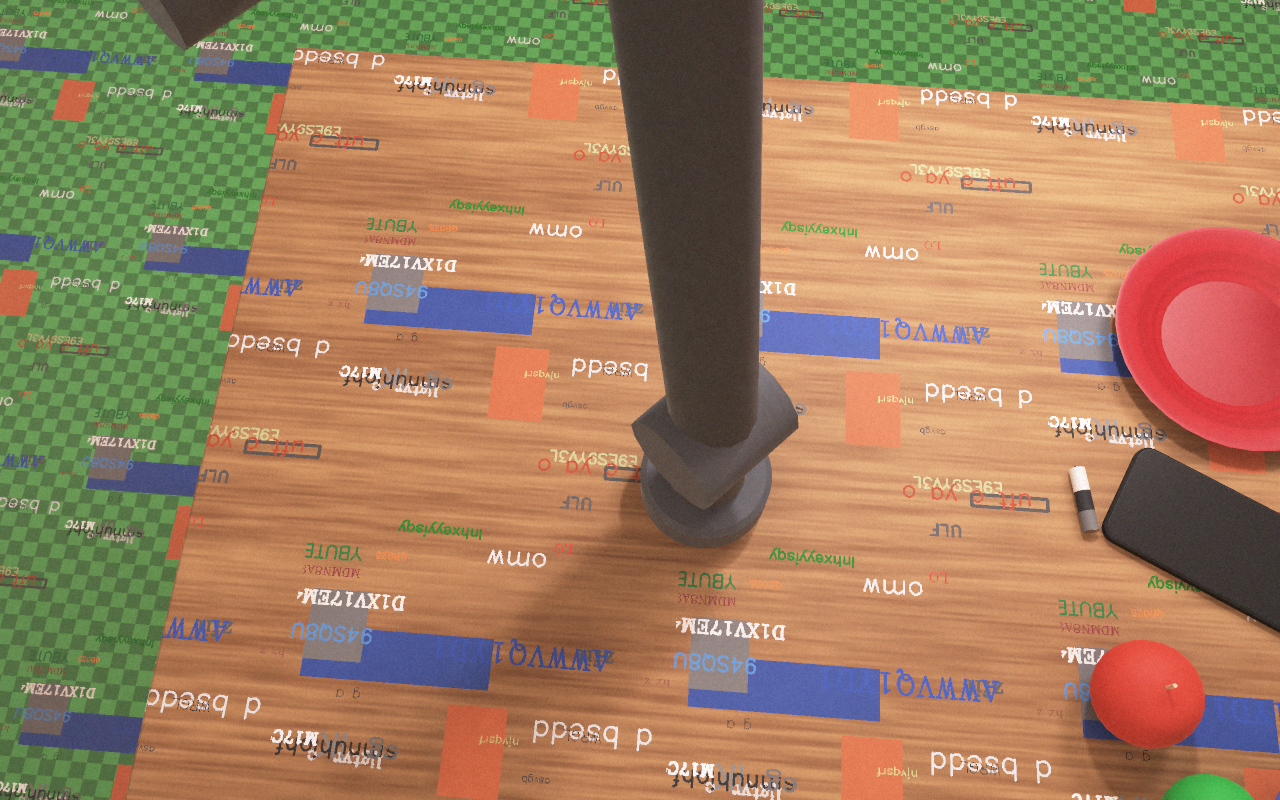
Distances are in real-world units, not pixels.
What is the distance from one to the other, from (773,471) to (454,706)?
10.21 inches

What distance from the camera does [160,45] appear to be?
1762 mm

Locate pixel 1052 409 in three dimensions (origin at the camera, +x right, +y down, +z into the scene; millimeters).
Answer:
(287, 7, 783)

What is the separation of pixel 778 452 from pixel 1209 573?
0.289 m

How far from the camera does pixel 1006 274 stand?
821mm

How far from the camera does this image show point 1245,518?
0.746 meters

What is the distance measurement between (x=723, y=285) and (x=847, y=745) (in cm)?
36.4

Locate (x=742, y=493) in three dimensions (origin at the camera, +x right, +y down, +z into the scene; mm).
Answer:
(66, 60, 725)

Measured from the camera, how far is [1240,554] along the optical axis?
2.420 feet

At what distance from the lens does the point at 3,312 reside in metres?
1.596

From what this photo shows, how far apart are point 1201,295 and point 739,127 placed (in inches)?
22.07

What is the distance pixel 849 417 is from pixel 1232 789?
0.317 meters

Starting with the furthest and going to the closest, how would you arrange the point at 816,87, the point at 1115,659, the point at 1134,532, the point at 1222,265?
the point at 816,87 → the point at 1222,265 → the point at 1134,532 → the point at 1115,659

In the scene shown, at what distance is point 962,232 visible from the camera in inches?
32.81

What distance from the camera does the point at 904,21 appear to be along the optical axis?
1777 millimetres

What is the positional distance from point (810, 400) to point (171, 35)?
0.465 metres

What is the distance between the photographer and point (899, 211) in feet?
2.756

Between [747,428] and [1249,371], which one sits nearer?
[747,428]

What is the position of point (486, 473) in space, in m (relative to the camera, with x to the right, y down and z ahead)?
(-0.104, 0.050, 0.767)

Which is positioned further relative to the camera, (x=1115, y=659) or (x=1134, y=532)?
(x=1134, y=532)

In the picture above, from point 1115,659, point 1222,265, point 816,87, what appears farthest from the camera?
point 816,87

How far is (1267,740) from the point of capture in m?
0.704
